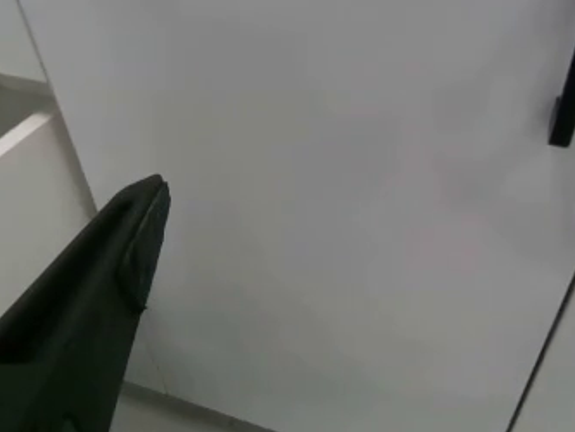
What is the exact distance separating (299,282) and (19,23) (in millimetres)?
280

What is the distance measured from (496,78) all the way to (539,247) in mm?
125

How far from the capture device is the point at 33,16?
399mm

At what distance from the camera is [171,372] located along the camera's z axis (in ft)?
2.223

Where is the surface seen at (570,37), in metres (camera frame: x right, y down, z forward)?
(0.139, -0.088, 0.263)

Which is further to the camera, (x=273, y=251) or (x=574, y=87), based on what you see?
(x=273, y=251)

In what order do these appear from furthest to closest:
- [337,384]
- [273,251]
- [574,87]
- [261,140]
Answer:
[337,384], [273,251], [261,140], [574,87]

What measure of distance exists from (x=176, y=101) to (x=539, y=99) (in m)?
0.236

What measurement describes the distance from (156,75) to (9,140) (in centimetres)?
14.7

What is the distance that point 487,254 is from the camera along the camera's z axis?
375mm

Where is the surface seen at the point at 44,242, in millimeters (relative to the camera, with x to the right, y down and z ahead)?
(-206, 23, 503)

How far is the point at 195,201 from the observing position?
18.06 inches

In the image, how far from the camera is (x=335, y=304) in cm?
47.4

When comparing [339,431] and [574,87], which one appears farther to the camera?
[339,431]

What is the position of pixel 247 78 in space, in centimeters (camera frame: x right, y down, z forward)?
(-2.5, -8.6, 35.9)

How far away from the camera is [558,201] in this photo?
32.5 centimetres

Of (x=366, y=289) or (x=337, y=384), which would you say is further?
(x=337, y=384)

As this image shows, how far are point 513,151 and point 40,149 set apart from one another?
36.6 cm

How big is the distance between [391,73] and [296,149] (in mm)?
92

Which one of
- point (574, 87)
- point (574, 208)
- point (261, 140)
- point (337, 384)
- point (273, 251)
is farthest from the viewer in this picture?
point (337, 384)

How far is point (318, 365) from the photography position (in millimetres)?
548

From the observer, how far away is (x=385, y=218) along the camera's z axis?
0.390 m

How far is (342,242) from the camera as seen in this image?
1.387 ft
